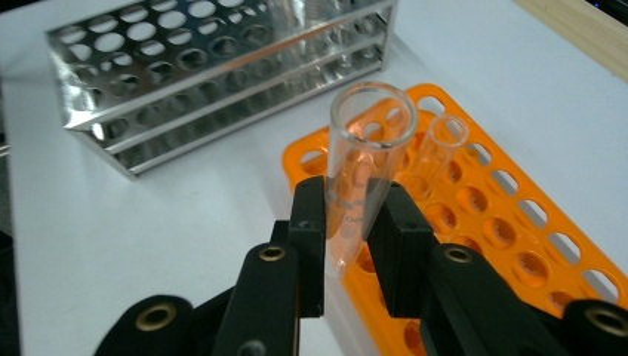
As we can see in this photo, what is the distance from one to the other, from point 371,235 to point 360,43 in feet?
0.69

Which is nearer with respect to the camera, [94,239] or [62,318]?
[62,318]

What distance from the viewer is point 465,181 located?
0.19 metres

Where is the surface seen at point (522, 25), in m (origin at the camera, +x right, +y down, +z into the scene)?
(0.208, -0.151, 0.319)

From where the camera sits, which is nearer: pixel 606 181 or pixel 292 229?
pixel 292 229

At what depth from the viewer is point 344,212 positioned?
8.0cm

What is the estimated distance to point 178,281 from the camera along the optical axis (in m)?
0.22

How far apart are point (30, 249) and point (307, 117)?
0.23 meters

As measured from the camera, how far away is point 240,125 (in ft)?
0.89

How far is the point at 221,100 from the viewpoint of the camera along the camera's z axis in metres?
0.24

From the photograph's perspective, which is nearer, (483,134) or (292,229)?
(292,229)

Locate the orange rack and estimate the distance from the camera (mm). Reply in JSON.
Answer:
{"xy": [519, 223], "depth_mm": 176}

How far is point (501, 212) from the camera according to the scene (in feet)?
0.59

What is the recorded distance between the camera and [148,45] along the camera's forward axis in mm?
225

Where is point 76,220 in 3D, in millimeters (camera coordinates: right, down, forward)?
(-183, 33, 247)

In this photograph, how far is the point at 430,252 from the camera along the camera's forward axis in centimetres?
7.1

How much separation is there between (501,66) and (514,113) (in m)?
0.06

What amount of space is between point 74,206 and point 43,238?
0.096 feet

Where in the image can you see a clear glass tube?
(360, 174)
